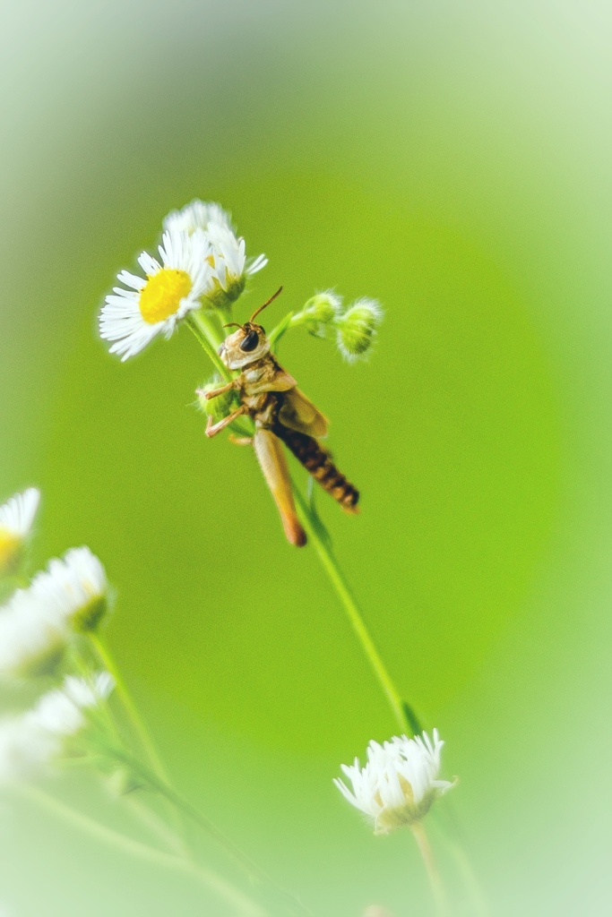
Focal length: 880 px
**Tell me the distance from the camera to the white flower cluster at column 179, row 278.**
2.8 in

